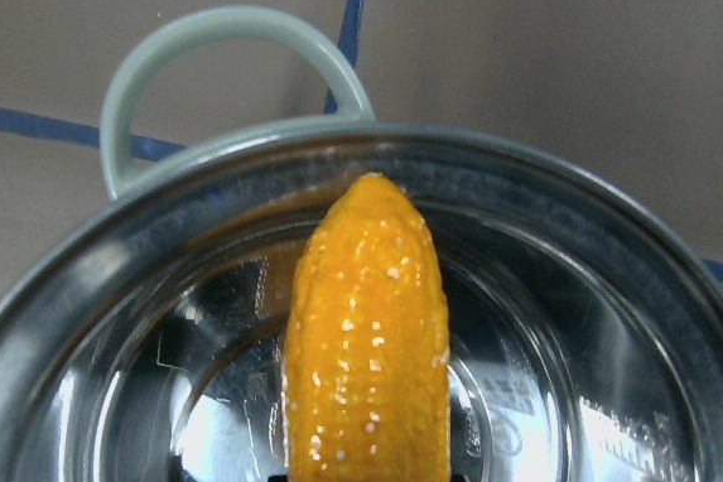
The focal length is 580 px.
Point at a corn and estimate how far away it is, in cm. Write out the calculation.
Location: (365, 381)
Endpoints: (283, 388), (447, 387)
Size in pixels = sqrt((447 - 283)^2 + (388 - 387)^2) = 164 px
True size ≈ 4.1 cm
Depth = focal length * true size / size in pixels = 580 * 4.1 / 164 = 14.5 cm
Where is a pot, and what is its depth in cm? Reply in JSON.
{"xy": [101, 434], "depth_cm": 20.1}
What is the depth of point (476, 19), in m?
0.28
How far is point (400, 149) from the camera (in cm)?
15.0
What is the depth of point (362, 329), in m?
0.14
